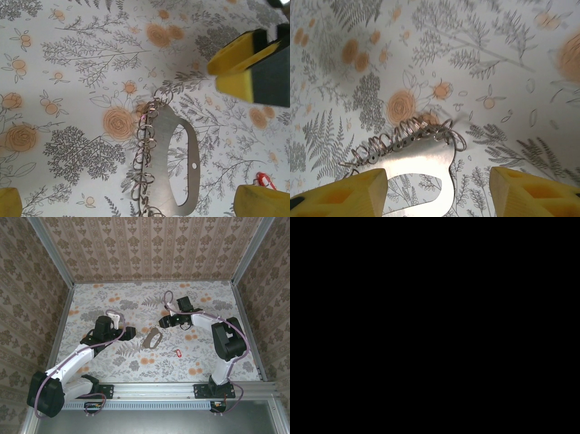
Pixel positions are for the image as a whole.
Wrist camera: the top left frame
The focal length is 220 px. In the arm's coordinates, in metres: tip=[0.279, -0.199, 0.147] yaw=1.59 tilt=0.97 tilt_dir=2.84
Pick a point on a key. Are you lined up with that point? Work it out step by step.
Key: pixel (263, 178)
Where the gripper would land if lowered straight down: (68, 211)
Offset right in the picture: about 0.278 m
Offset up in the picture: about 0.044 m
Picture right, in the arm's axes = (cos(yaw), sin(yaw)) = (cos(1.59), sin(1.59)) = (-0.019, 1.000)
Picture up, in the arm's axes = (-sin(yaw), cos(yaw)) = (-1.000, -0.019)
Move = offset right * picture right + offset up * picture up = 0.278 * (-0.019, 1.000) + 0.044 * (-1.000, -0.019) = (-0.049, 0.277) m
New position = tip + move = (0.279, -0.199) + (-0.049, 0.277) = (0.230, 0.078) m
Length of the move = sqrt((-0.049)^2 + 0.277^2) = 0.281 m
Lined up (within 0.02 m)? 0.281 >= 0.02, so no
